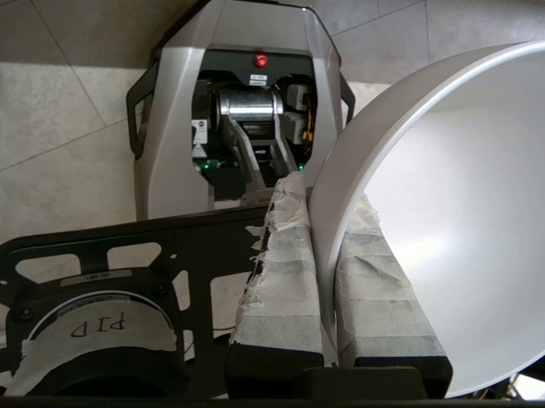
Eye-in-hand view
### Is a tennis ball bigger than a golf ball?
Yes, a tennis ball is bigger.

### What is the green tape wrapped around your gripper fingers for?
The tape is whitish, not green.

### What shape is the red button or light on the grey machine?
Round

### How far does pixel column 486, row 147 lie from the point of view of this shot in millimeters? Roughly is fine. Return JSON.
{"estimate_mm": 124}

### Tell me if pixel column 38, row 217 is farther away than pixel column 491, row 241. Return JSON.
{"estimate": true}

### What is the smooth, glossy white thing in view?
It's a white bowl, held between your gripper fingers.

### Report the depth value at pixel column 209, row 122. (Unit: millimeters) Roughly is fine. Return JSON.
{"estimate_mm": 900}

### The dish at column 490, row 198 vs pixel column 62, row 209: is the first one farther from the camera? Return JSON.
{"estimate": false}

